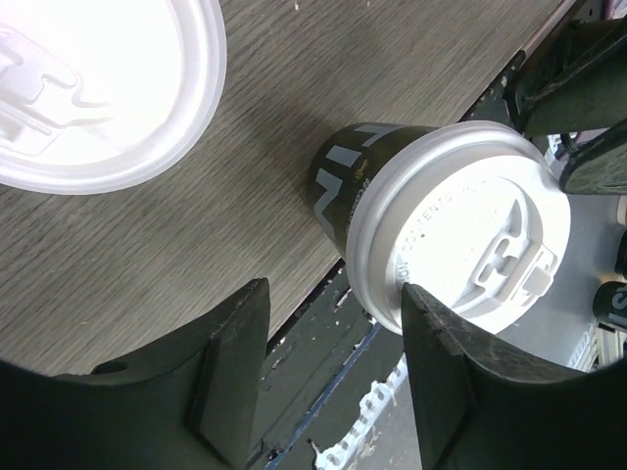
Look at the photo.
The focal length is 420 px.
1. Estimate depth: the spot at 602,392. In mm, please. Digits only.
39
2. Estimate depth: the spot at 177,32. In mm, please. Digits only.
132
3. Estimate depth: the spot at 288,384. In mm, please. Digits only.
255
4. Estimate depth: the spot at 626,342. In mm, please. Digits only.
664
5. Estimate depth: the spot at 454,395. In mm, please. Digits only.
77
6. Estimate depth: the spot at 310,252. In mm, please. Digits only.
244
